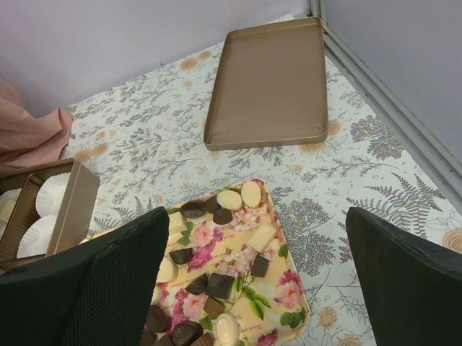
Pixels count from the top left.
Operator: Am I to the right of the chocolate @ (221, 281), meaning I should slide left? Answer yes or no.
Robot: Yes.
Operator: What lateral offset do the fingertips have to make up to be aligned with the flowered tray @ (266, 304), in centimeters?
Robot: Right by 0.9 cm.
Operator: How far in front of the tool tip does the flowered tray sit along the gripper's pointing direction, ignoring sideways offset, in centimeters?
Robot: 3.6 cm.
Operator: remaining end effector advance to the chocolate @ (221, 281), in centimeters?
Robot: 6.0 cm.
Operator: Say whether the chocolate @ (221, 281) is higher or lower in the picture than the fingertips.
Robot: Lower.
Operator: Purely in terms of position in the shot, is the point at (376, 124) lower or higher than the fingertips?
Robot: Higher.
